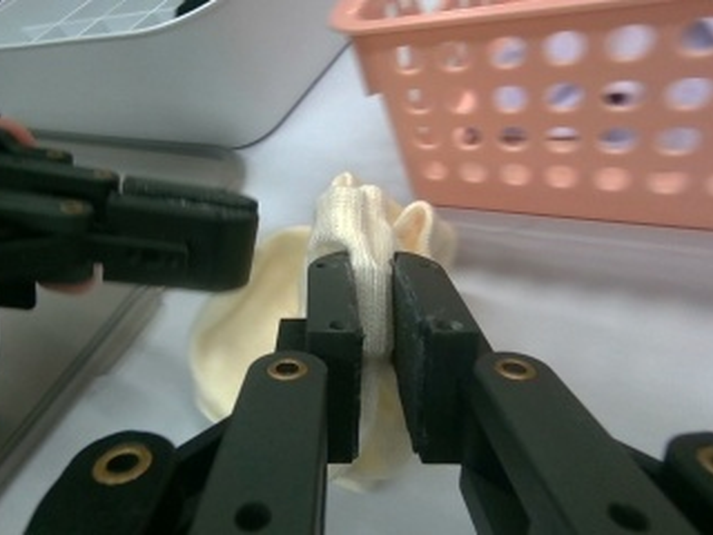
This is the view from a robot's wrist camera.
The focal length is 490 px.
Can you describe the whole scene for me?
Black gripper jaws in the foreground hold a bunched piece of cream fabric over a white surface, while another black gripper reaches in from the left. A salmon-pink plastic basket with round holes sits at the upper right. At the upper left there is a pale grey or white container, with a grey metallic-looking tray below it.

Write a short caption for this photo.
A black robotic gripper pinches a cream knitted fabric item above a white surface.

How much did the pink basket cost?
The photo doesn't show a price, so I can't tell what the basket cost.

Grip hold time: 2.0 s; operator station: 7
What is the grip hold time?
2.0 s

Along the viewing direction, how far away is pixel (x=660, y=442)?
12.8 cm

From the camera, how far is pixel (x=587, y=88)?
13.7 cm

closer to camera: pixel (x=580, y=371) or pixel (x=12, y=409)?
pixel (x=580, y=371)

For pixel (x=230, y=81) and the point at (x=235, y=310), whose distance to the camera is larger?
pixel (x=230, y=81)

